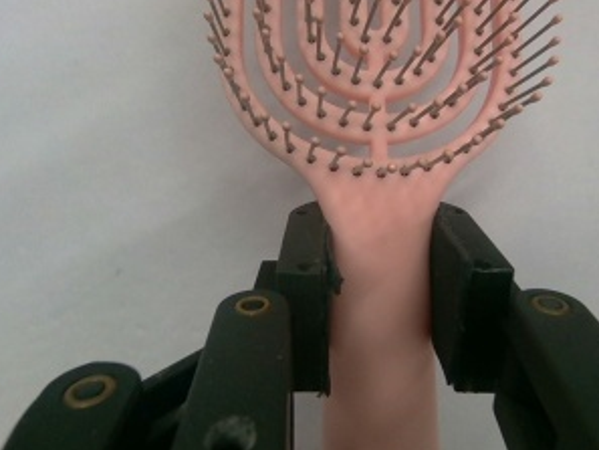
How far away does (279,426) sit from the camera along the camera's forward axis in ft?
0.165

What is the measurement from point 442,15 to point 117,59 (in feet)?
0.349

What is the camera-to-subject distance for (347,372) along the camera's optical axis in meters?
0.089

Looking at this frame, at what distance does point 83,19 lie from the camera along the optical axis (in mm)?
147

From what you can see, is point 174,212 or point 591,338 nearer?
point 591,338

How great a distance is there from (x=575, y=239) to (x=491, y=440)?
2.71 inches

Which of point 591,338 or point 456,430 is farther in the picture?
point 456,430

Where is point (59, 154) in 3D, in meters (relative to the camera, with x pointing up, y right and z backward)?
(0.021, -0.073, -0.139)

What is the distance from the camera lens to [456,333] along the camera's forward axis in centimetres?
7.6

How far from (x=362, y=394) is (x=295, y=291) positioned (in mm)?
28

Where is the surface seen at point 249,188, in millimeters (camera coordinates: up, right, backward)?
(11, -15, -137)

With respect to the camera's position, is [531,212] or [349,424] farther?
[531,212]

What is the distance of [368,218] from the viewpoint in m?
0.089

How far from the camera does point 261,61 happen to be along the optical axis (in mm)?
89

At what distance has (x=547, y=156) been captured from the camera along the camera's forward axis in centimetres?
14.0

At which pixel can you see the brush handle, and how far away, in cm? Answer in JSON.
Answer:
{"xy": [380, 293], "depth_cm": 8.9}

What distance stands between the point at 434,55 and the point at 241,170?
72 millimetres

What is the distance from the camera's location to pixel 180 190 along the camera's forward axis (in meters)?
0.137
